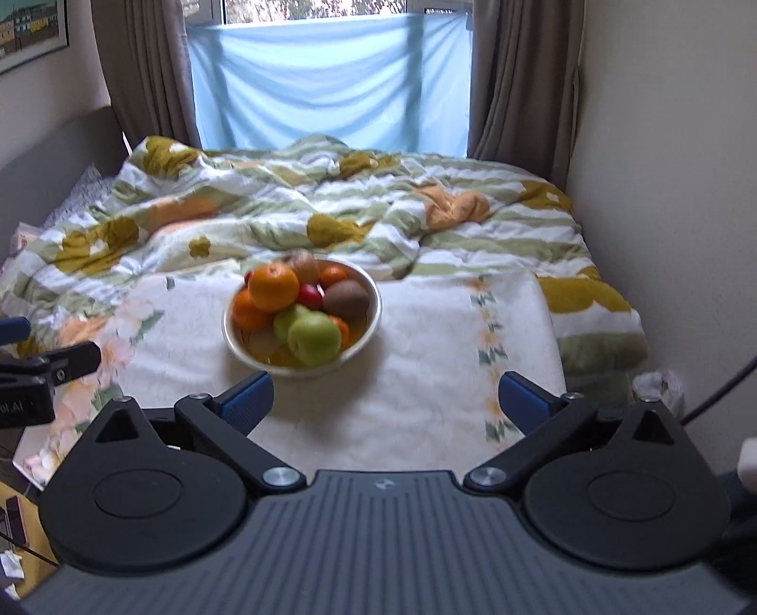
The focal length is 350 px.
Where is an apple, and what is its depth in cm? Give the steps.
Pixel: (313, 340)
Endpoints: (291, 351), (338, 327)
Apparent span = sqrt((338 - 291)^2 + (351 - 327)^2) = 53 px
Real span ≈ 5.4 cm
Depth = focal length * real span / apparent span = 350 * 5.4 / 53 = 35.7 cm
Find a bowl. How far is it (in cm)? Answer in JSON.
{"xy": [240, 342], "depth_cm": 39.6}
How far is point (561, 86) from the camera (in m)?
1.098
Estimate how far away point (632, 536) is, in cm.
3.3
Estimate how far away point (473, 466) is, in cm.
30.6
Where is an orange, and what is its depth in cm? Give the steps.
Pixel: (272, 285)
Endpoints: (266, 264), (281, 310)
Apparent span = sqrt((281 - 266)^2 + (310 - 264)^2) = 48 px
Real span ≈ 5.3 cm
Depth = focal length * real span / apparent span = 350 * 5.3 / 48 = 38.6 cm
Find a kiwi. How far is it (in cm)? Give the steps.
Pixel: (345, 300)
Endpoints: (323, 299), (369, 299)
Apparent span = 369 - 323 = 46 px
Real span ≈ 5.6 cm
Depth = focal length * real span / apparent span = 350 * 5.6 / 46 = 42.6 cm
